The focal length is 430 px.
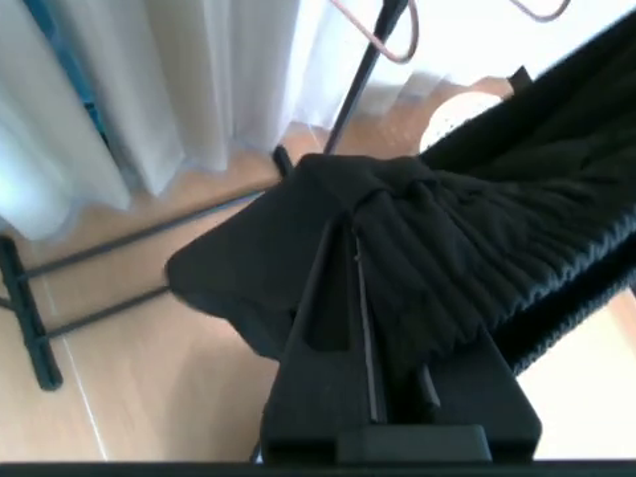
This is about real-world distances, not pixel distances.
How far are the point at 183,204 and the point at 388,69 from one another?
0.700 metres

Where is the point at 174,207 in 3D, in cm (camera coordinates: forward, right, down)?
(125.3, -40.6, -8.9)

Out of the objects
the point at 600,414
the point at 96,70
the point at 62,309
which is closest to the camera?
the point at 96,70

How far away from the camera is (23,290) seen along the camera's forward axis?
3.618 feet

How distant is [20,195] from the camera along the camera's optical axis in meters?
0.972

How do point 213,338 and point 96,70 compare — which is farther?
point 213,338

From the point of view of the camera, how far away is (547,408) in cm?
130.8

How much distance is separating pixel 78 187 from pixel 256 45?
579 millimetres

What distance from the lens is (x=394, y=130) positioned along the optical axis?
4.826 feet

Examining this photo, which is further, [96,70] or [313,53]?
[313,53]

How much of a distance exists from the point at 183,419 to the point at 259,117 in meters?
0.799

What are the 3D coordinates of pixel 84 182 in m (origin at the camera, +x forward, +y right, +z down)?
(1.070, -0.561, -0.136)

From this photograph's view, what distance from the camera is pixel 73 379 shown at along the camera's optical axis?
1.079 meters

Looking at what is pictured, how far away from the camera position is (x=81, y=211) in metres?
1.205

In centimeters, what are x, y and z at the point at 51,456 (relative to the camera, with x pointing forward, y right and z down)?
(102.0, -61.1, 50.1)

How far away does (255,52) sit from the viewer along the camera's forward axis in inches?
36.95

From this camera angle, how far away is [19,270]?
3.678 feet

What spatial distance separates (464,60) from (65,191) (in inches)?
48.40

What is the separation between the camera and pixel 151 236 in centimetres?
121.5

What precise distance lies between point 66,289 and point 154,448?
45.7 cm

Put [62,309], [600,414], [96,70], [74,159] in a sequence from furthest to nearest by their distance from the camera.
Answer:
[600,414], [62,309], [74,159], [96,70]

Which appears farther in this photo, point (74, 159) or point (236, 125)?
point (236, 125)

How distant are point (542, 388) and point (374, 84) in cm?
108.4
